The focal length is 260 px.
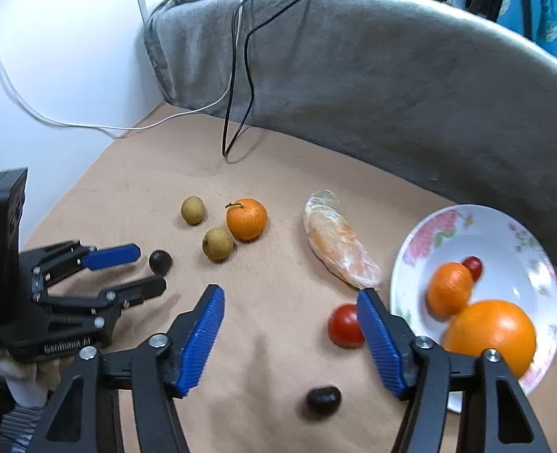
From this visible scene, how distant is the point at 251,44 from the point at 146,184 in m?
0.211

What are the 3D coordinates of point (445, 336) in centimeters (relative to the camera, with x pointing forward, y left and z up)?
(13.7, -11.5, -7.6)

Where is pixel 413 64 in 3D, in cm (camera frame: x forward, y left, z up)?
(15.6, -10.9, 13.3)

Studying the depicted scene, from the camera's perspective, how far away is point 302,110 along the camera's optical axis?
0.270 metres

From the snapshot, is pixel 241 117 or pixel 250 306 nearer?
pixel 250 306

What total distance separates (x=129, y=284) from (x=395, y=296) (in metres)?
0.189

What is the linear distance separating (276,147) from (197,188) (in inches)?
4.17

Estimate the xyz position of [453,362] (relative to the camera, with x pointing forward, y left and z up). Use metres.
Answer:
(0.062, -0.059, -0.047)

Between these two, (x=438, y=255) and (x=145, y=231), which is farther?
(x=145, y=231)

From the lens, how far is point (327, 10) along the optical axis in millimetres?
160

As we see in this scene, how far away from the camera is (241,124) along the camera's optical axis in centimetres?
32.0

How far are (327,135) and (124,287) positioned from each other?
0.256 m

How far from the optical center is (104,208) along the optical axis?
27.9cm

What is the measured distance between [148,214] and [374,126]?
0.261 meters

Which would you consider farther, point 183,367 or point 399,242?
point 399,242

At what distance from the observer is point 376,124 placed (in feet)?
0.746

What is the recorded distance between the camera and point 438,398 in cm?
4.6

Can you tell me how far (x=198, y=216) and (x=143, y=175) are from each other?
13.5cm

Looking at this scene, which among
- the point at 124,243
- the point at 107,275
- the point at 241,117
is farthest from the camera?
the point at 241,117

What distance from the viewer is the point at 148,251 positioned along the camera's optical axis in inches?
9.19

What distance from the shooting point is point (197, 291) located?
205 mm

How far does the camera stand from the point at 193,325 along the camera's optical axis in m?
0.086

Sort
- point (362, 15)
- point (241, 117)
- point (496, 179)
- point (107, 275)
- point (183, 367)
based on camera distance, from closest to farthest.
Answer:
point (183, 367) < point (362, 15) < point (496, 179) < point (107, 275) < point (241, 117)
